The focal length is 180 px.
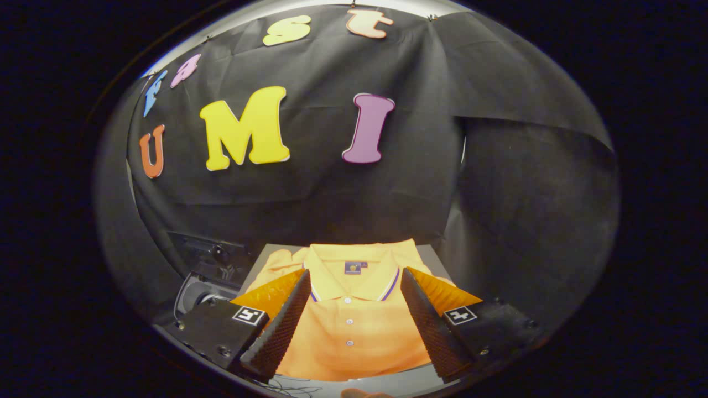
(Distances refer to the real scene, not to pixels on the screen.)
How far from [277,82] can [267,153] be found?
0.305 meters

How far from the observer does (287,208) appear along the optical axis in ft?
2.152

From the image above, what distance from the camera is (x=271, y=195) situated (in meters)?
0.616

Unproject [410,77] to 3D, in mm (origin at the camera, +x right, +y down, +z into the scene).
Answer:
(185, -511, 469)

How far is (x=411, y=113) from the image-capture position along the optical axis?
531 millimetres

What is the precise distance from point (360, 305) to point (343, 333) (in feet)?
0.176

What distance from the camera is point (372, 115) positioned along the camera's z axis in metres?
0.537

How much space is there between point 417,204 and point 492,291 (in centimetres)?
49.4

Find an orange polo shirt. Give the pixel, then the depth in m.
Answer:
(354, 326), 0.172 m

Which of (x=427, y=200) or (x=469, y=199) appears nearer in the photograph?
(x=469, y=199)

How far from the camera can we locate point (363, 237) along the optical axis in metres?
0.773

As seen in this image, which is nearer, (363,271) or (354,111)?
(363,271)

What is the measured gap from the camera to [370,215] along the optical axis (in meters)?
0.724

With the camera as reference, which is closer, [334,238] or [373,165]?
[373,165]

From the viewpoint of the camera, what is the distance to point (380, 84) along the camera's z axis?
482mm

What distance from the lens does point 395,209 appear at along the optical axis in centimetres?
70.1

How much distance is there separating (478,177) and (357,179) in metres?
0.432

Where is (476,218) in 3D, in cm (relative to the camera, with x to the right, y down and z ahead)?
(40.1, 6.9, 51.0)
